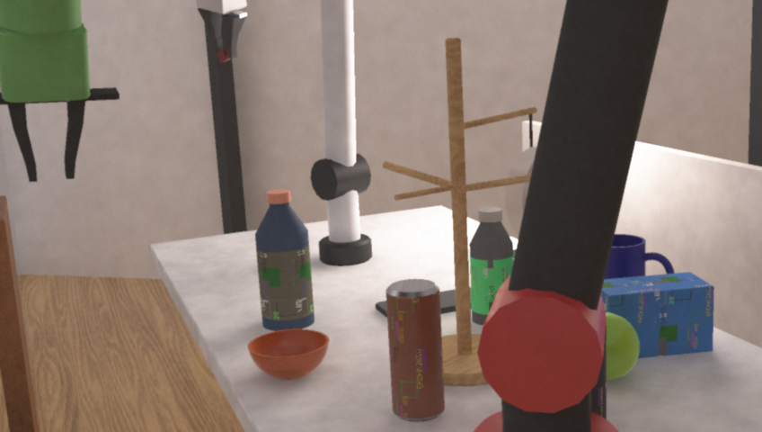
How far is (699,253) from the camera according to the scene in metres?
1.496

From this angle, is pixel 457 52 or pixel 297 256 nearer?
pixel 457 52

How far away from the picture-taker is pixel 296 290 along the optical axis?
4.082ft

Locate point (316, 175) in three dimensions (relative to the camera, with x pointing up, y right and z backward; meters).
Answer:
(0.063, -0.101, -1.538)

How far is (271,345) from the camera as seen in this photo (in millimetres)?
1136

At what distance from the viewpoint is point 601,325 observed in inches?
31.75

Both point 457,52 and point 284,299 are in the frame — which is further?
point 284,299

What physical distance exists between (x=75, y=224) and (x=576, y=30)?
417.7 centimetres

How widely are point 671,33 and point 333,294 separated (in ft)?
8.684

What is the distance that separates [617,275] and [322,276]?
0.484 metres

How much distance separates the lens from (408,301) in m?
0.933

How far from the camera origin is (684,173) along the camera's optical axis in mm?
1507

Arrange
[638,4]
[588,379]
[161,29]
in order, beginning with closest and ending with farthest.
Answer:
[638,4], [588,379], [161,29]

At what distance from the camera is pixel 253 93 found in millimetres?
4183

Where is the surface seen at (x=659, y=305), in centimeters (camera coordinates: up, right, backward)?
(-10.0, 31.0, -108.4)

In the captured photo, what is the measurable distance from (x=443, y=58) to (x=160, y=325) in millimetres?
1549

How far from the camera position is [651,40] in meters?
0.732
